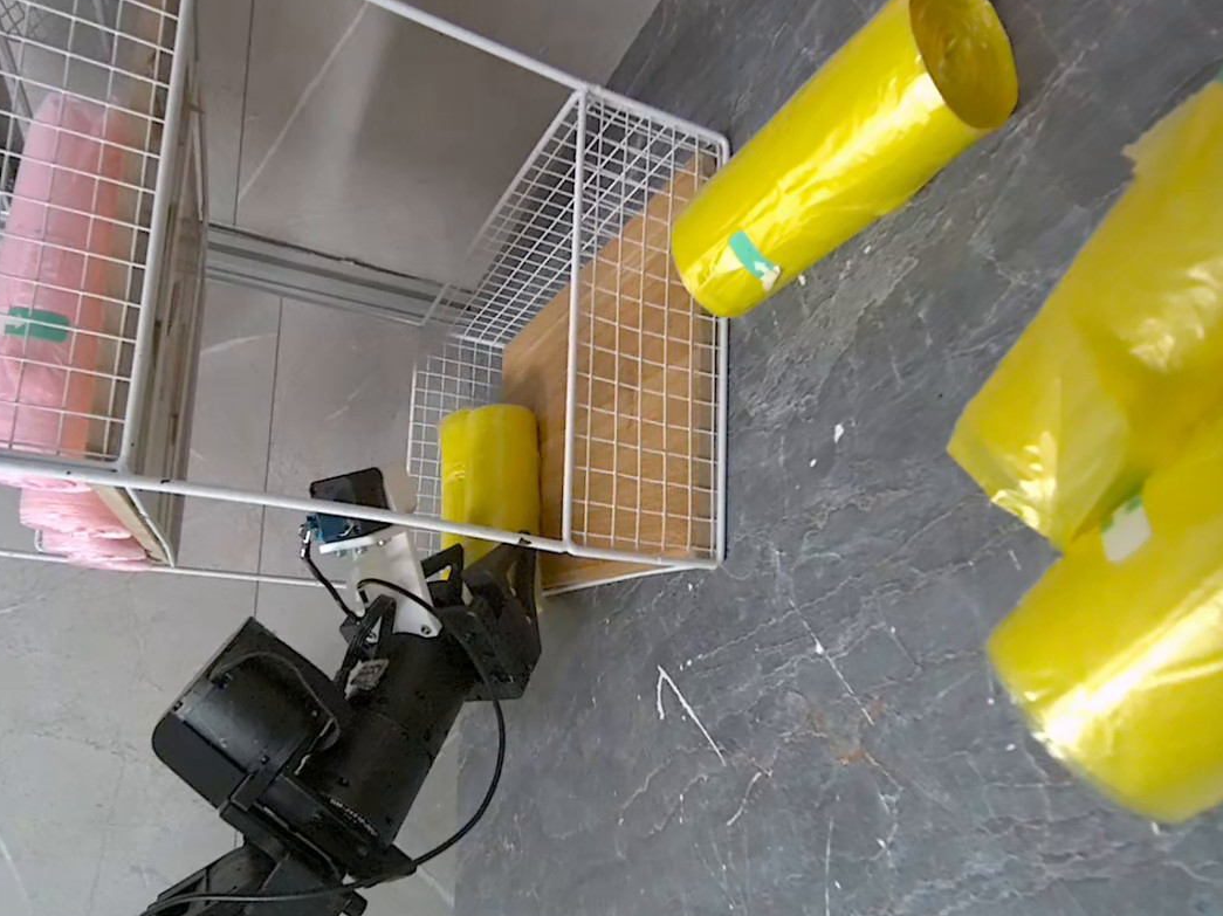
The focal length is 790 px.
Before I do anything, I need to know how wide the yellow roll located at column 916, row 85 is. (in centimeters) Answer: ~5.1 cm
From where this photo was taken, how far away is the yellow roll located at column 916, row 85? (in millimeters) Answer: ~230 mm
